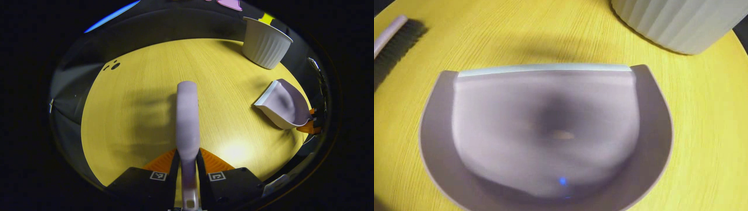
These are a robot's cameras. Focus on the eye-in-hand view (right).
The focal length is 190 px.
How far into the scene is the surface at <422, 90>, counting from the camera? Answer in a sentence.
That's 7.0 in.
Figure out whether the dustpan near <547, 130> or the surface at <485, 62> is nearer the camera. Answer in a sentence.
The dustpan near <547, 130> sits closer.
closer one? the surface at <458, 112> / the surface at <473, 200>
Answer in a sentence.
The closer one is the surface at <473, 200>.
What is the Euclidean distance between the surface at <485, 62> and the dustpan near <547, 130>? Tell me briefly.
Roughly 4.6 in in a straight line.
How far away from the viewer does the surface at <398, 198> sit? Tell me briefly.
4.8 in or so.
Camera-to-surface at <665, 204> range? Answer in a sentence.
It's roughly 5.6 in from the lens.
